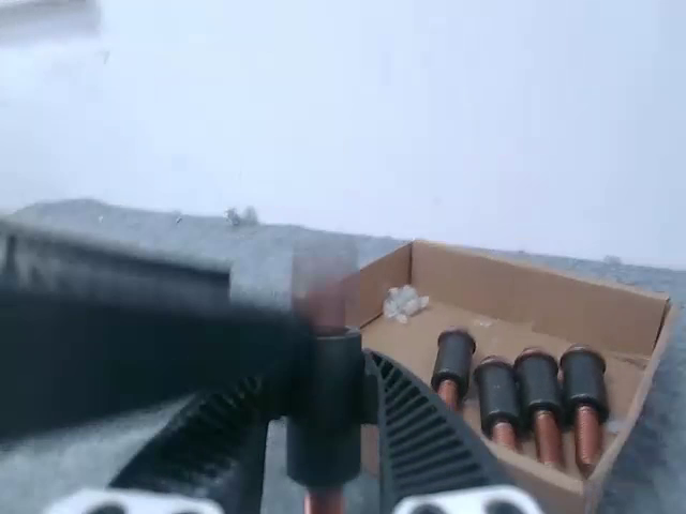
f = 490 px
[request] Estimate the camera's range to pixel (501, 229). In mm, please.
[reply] 399 millimeters
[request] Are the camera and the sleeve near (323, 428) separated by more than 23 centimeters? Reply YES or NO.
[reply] NO
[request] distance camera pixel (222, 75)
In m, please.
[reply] 0.45 meters
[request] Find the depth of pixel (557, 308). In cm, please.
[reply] 27 centimeters
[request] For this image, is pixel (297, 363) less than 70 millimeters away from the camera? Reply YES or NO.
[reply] NO
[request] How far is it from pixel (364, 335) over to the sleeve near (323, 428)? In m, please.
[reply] 0.17 meters
